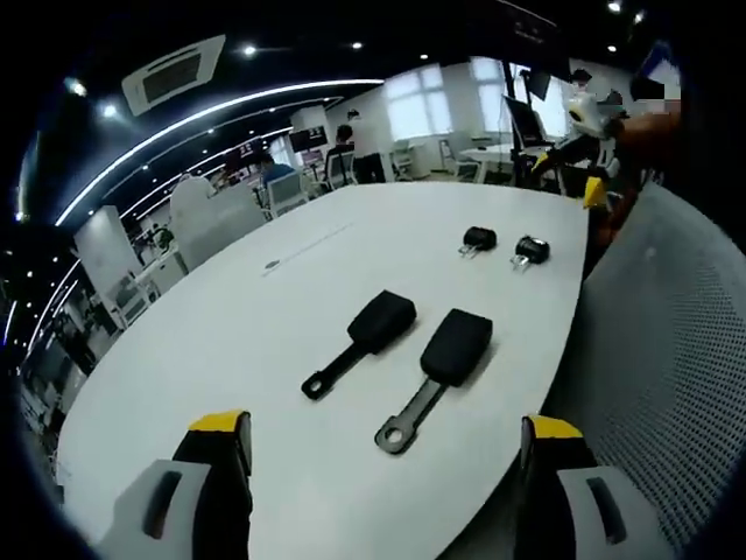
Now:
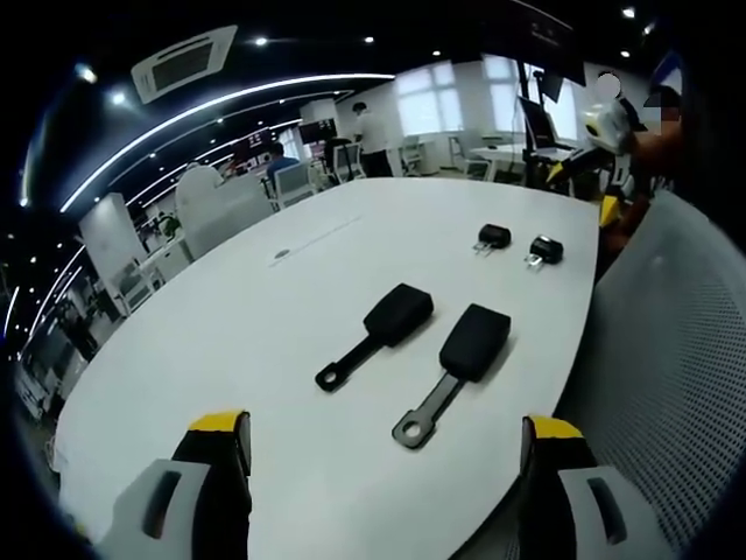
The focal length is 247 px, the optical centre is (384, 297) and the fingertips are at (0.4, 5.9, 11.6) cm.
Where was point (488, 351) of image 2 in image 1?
[469, 356]
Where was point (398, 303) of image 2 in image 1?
[380, 311]
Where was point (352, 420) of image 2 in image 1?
[337, 428]
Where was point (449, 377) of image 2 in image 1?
[431, 382]
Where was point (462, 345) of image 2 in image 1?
[443, 351]
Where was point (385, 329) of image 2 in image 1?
[368, 337]
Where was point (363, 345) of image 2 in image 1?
[347, 353]
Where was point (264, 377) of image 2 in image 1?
[253, 386]
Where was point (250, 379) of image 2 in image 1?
[239, 387]
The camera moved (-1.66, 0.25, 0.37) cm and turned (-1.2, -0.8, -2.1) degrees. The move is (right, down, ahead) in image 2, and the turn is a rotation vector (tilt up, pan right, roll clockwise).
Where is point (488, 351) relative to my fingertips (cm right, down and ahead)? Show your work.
Same point in image 1: (469, 356)
Lens distortion: too large to triangulate
Depth by eye: about 20.6 cm
Right of the camera: about 9.4 cm
Down from the camera: about 5.0 cm
Offset = (right, down, depth) - fingertips = (9.4, 5.0, 20.6) - (0.4, 5.9, 11.6) = (9.0, -0.9, 9.0) cm
Between the fingers? no
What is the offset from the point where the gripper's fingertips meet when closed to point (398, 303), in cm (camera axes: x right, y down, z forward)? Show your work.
Same point in image 1: (380, 311)
Lens distortion: small
Corrected for the turn = (380, 311) rotated by (1.2, 0.8, 2.1) degrees = (383, 306)
Shift in x = 383 - 398 = -15 px
Pixels from centre = 383 - 384 = -1 px
Depth = (focal length * move right - pixels from centre * move ahead) / shift = (247 * (-1.66) - (-1) * 0.37) / (-15) = (-410.02 - (-0.37)) / (-15) = -409.65 / (-15) = 27.3 cm
Right of the camera = (x - centre x) * depth / focal length = (398 - 384) * 27.3 / 247 = 1.5 cm
Down from the camera = (y - centre y) * depth / focal length = (303 - 297) * 27.3 / 247 = 0.7 cm
Offset = (right, down, depth) - fingertips = (1.5, 0.7, 27.3) - (0.4, 5.9, 11.6) = (1.1, -5.2, 15.7) cm
Between the fingers? no
